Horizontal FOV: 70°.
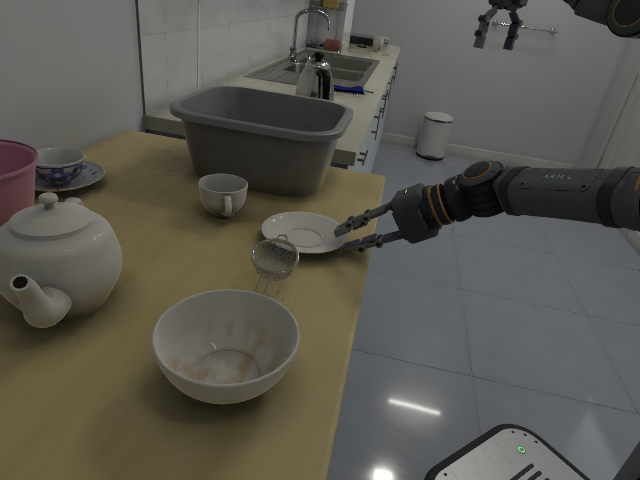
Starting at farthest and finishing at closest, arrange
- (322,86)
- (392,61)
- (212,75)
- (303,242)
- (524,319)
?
(392,61), (524,319), (212,75), (322,86), (303,242)

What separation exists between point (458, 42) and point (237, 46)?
2.59 metres

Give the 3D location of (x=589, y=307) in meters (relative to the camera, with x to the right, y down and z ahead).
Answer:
(1.334, 0.334, 2.261)

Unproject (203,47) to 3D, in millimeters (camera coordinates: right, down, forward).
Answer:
(-402, -664, 1576)

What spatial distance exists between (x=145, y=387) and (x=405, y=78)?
157.02 inches

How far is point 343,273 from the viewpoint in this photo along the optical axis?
2.374 feet

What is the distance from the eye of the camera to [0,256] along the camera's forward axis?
0.50 meters

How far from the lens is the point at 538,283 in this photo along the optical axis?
2404mm

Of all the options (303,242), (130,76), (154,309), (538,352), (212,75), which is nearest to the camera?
(154,309)

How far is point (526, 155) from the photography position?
412.8 centimetres

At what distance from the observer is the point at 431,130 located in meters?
3.90

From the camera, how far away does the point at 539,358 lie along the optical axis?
1.88m

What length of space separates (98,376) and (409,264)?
205.6 cm

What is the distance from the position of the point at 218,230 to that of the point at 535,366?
156.3 cm

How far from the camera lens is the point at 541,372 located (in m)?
1.81

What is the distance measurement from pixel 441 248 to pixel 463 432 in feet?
4.17

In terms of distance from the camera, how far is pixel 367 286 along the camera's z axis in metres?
2.19

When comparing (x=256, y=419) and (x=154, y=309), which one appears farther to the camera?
(x=154, y=309)

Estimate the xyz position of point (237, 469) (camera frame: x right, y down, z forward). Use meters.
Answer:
(-0.075, 0.209, 0.417)

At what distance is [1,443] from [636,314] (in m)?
2.62

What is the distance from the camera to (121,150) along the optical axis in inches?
42.21

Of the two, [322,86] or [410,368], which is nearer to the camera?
[322,86]

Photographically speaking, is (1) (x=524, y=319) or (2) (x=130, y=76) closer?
(2) (x=130, y=76)
